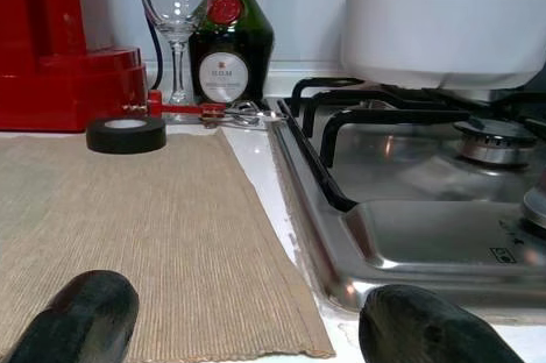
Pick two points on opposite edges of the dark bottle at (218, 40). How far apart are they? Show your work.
True size ≈ 9.4 cm
Endpoints: (189, 40), (273, 40)
Size in pixels = 273 - 189 = 84 px
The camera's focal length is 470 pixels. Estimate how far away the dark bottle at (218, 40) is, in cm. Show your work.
Distance from the camera = focal length * true size / size in pixels = 470 * 9.4 / 84 = 52.6 cm
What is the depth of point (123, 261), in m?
0.216
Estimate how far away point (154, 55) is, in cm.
59.0
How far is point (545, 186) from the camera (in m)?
0.201
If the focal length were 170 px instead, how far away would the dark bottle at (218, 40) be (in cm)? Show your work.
Distance from the camera = focal length * true size / size in pixels = 170 * 9.4 / 84 = 19.0 cm
